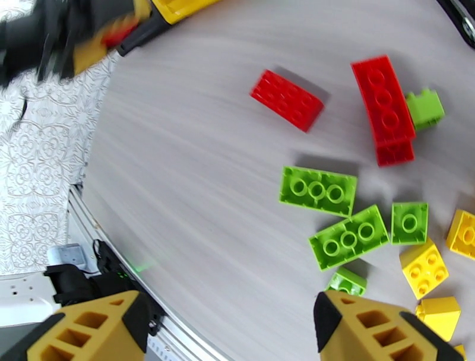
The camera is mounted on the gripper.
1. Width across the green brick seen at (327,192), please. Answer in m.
Around 0.031 m, I'd say.
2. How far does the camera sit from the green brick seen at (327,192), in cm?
About 19.0 cm.
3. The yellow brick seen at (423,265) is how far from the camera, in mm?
Maybe 130 mm.
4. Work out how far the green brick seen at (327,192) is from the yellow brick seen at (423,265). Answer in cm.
approx 9.9 cm
